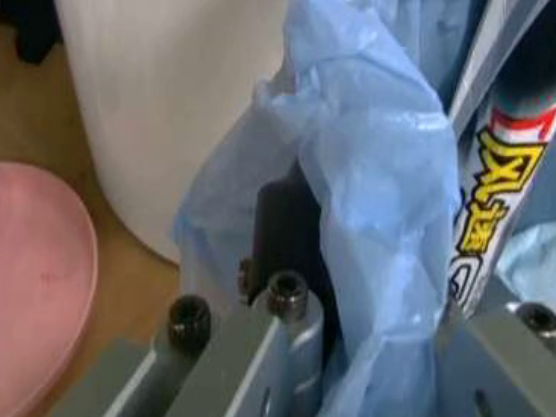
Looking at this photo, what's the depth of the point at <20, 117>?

546 mm

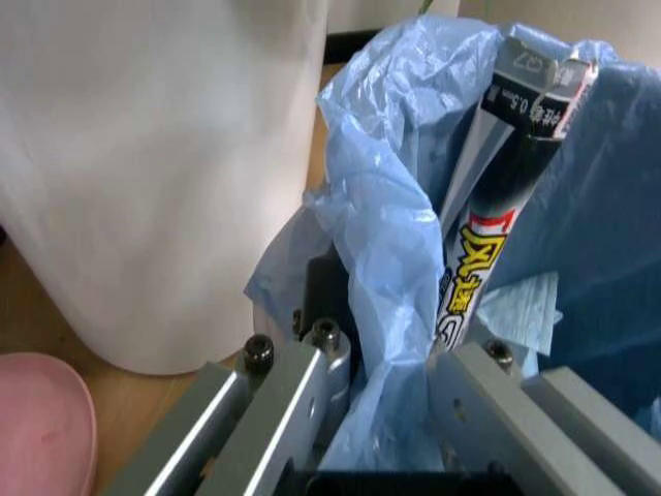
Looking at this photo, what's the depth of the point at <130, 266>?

298 mm

